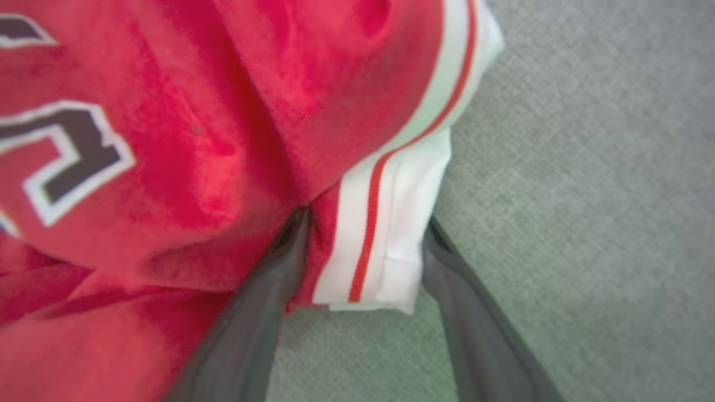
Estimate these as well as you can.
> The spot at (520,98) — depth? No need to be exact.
8 centimetres
